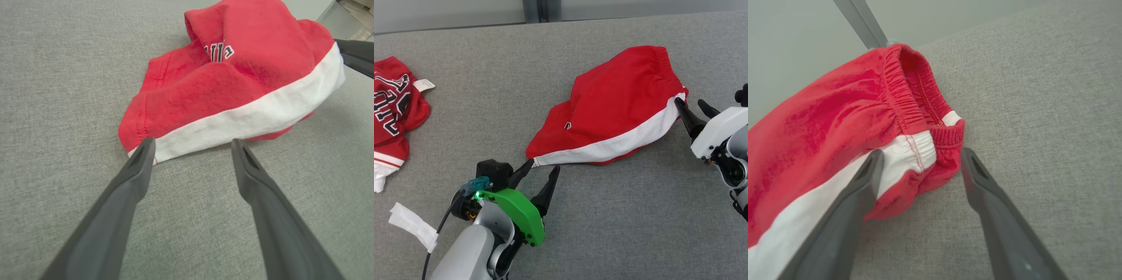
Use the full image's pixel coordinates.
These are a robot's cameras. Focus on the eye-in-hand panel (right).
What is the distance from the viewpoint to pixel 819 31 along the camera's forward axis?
51.1cm

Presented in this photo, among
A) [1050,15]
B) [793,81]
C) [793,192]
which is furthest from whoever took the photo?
[793,81]

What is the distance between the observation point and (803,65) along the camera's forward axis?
0.61 metres

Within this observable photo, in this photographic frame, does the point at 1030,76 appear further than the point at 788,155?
Yes

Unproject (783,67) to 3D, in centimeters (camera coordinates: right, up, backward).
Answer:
(-52.5, 25.3, -60.8)

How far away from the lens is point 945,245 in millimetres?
129

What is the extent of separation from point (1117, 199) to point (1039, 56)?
132mm

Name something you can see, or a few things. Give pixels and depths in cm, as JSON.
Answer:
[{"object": "garment", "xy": [821, 128], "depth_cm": 12.2}]

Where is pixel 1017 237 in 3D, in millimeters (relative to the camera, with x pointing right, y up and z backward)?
(27, -32, -65)

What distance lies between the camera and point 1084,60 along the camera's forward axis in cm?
16.9

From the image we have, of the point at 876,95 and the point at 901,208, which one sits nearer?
the point at 901,208

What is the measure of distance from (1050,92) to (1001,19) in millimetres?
140

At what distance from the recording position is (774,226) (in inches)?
3.44

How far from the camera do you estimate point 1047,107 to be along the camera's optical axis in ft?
0.51

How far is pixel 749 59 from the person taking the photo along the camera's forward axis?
57.5cm

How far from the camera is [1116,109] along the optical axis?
0.460ft

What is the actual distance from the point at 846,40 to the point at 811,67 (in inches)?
7.28

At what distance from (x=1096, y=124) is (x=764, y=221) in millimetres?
216
